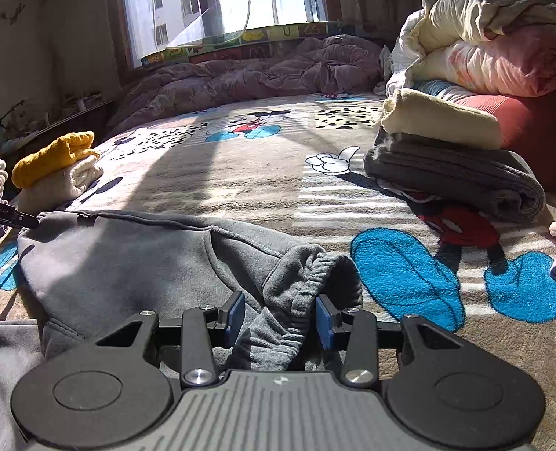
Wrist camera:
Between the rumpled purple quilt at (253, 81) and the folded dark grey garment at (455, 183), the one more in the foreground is the folded dark grey garment.
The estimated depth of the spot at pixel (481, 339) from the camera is 5.0 inches.
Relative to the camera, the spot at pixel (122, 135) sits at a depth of 40.7 inches.
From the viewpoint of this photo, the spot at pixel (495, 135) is 10.5 inches away.
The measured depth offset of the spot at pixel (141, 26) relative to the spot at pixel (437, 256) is 44.1 inches.
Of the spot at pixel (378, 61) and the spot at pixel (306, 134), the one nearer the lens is the spot at pixel (306, 134).
